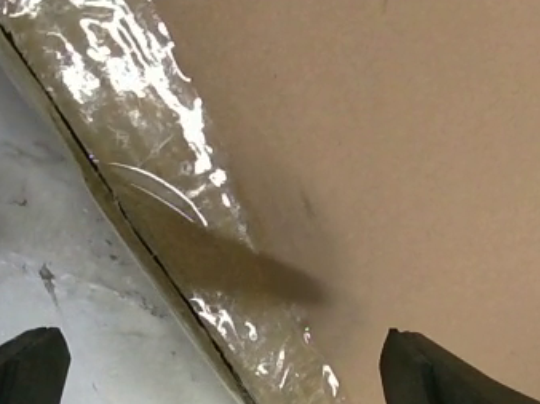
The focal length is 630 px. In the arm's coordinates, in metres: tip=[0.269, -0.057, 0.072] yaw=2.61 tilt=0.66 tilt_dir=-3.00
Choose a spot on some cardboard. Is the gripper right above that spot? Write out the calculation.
Cardboard: pixel (446, 66)
Going straight down, the gripper lands at: (223, 343)
Offset right in the picture ≈ 0.059 m
Offset up in the picture ≈ 0.060 m
Picture right, in the arm's axes = (cos(yaw), sin(yaw)) = (cos(2.61), sin(2.61)) = (-0.862, 0.507)
Picture up, in the arm's axes = (-sin(yaw), cos(yaw)) = (-0.507, -0.862)
Move = offset right · picture right + offset up · picture up = 0.059 · (-0.862, 0.507) + 0.060 · (-0.507, -0.862) = (-0.081, -0.022) m
New position = tip + move = (0.269, -0.057) + (-0.081, -0.022) = (0.188, -0.079) m
Distance to move = √((-0.081)² + (-0.022)²) = 0.084 m
Lined up (within 0.02 m)? 0.084 ≥ 0.02, so no
